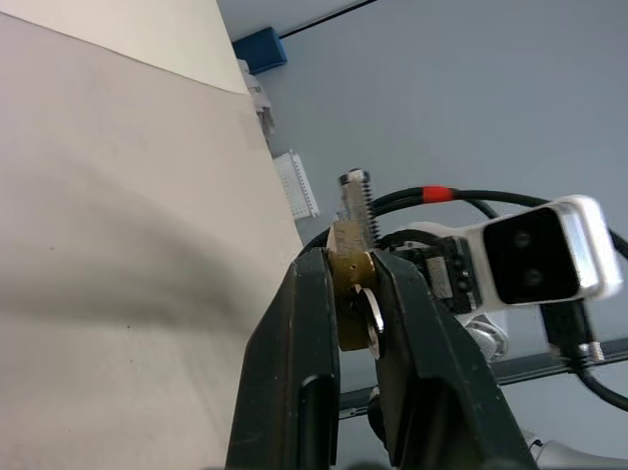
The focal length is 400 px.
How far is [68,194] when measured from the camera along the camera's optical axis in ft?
0.69

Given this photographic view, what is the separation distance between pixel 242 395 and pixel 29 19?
0.27 m

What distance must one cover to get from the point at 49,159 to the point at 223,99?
1.168 feet

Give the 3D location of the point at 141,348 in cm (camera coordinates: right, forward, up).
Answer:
(-10.1, 22.9, -6.7)

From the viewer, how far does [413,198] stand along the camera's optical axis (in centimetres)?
21.5

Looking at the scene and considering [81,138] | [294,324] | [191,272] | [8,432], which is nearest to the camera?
[294,324]

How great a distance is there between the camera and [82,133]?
0.24 m

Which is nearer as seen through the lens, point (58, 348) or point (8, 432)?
point (8, 432)

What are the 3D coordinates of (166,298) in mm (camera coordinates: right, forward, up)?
(-101, 269, -44)

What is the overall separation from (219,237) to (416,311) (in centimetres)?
33.0

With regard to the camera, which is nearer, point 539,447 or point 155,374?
point 155,374

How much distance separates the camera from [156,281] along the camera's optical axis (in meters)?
0.26

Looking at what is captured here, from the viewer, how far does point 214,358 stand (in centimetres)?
30.5

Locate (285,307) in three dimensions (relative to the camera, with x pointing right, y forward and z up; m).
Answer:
(-0.005, 0.074, -0.014)

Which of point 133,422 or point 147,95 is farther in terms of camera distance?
point 147,95

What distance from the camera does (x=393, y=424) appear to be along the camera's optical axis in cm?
7.1

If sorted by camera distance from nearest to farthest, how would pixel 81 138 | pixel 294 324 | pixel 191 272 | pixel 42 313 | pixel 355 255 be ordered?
pixel 294 324 → pixel 355 255 → pixel 42 313 → pixel 81 138 → pixel 191 272

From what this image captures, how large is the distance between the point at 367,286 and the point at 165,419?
19.7 cm

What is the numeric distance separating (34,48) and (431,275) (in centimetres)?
25.0

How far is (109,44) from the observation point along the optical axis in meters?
0.30

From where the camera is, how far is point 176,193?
1.070ft

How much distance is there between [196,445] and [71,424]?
101mm

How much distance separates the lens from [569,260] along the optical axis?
165 mm
